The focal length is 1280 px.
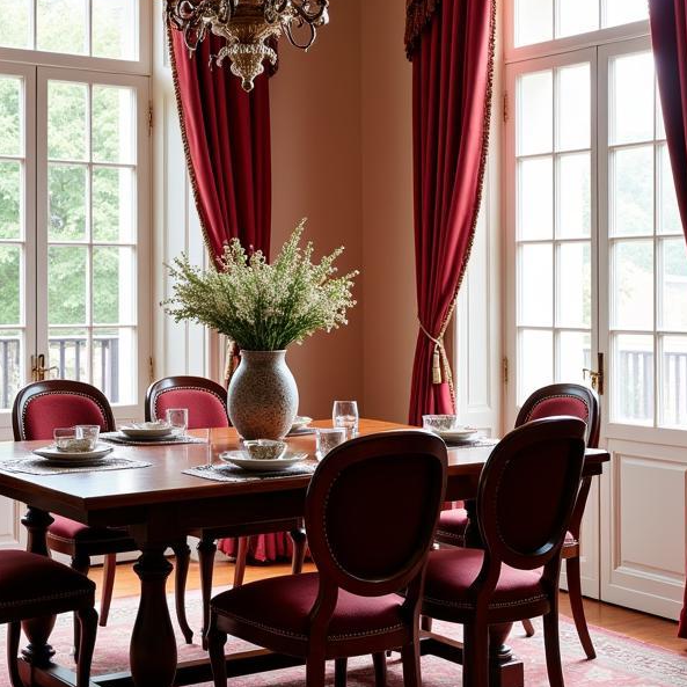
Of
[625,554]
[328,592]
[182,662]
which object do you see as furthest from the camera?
[625,554]

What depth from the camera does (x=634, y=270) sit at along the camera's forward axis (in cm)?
540

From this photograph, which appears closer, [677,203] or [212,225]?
[677,203]

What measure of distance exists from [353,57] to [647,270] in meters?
2.14

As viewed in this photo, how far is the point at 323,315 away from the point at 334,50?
2823 millimetres

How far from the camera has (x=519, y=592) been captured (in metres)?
3.73

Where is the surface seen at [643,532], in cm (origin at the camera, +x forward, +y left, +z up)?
(537, -122, -76)

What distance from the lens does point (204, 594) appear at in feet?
16.2

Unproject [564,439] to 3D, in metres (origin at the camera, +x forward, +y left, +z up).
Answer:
(3.62, -0.61, -0.26)

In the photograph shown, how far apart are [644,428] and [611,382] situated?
0.87 feet

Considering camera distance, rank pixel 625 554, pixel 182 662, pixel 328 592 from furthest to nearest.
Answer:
1. pixel 625 554
2. pixel 182 662
3. pixel 328 592

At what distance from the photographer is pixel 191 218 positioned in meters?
6.23

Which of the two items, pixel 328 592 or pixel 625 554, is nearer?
pixel 328 592

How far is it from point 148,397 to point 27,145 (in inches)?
58.0

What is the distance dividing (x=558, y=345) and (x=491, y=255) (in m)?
0.57

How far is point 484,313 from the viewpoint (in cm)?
611

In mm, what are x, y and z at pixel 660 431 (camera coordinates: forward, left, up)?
(5285, -1275, -350)

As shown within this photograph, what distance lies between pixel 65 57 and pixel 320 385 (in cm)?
209

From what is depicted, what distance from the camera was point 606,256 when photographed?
550 cm

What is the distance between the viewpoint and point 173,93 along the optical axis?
20.2ft

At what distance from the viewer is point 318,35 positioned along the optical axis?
261 inches

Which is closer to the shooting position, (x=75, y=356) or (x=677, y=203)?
(x=677, y=203)

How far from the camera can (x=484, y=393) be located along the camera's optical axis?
614 centimetres
